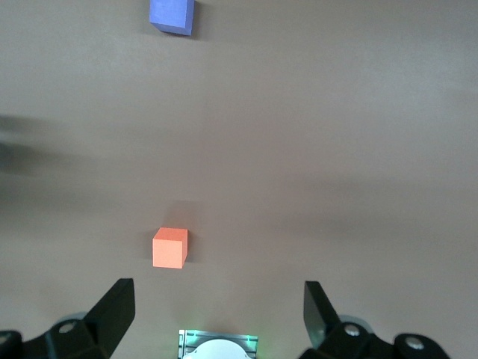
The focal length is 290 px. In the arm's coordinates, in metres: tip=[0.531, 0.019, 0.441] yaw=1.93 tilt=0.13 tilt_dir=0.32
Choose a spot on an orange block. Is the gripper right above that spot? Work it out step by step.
Orange block: at (169, 241)
Going straight down, the gripper lands at: (234, 156)
Gap right in the image ≈ -0.133 m
Gap up in the image ≈ -0.161 m
Image right, in the arm's axes = (cos(yaw), sin(yaw)) = (cos(1.93), sin(1.93)) = (-0.352, 0.936)
Image up, in the arm's axes = (-sin(yaw), cos(yaw)) = (-0.936, -0.352)
Move = gap right × image right + gap up × image up = -0.133 × (-0.352, 0.936) + (-0.161) × (-0.936, -0.352) = (0.198, -0.068) m
New position = tip + move = (0.531, 0.019) + (0.198, -0.068) = (0.729, -0.049) m
Length of the move = √(0.198² + (-0.068)²) = 0.209 m
Lined up (within 0.02 m)? 0.209 ≥ 0.02, so no
